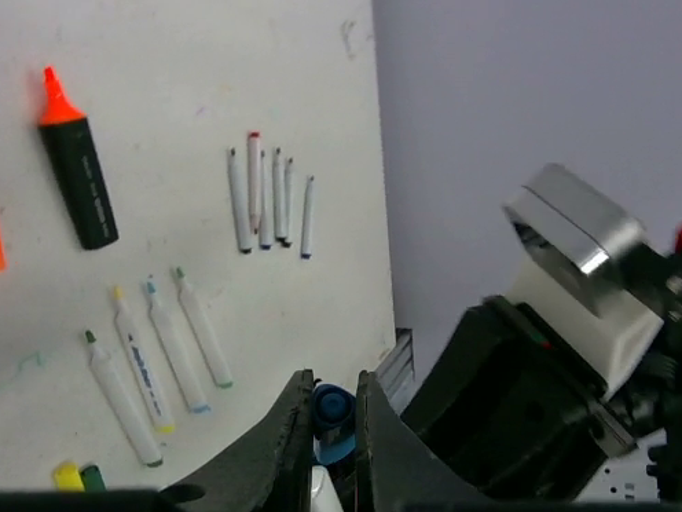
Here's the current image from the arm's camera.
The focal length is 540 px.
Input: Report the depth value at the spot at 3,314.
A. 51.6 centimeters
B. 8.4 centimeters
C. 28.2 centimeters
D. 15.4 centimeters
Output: C
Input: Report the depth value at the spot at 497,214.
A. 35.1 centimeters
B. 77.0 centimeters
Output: B
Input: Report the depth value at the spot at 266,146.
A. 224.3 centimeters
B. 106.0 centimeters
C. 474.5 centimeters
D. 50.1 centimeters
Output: D
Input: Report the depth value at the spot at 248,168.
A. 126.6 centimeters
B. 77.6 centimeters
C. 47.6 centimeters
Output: C
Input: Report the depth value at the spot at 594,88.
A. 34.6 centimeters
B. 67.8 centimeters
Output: B
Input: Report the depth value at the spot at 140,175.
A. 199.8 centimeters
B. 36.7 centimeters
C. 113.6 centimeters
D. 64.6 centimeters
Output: B
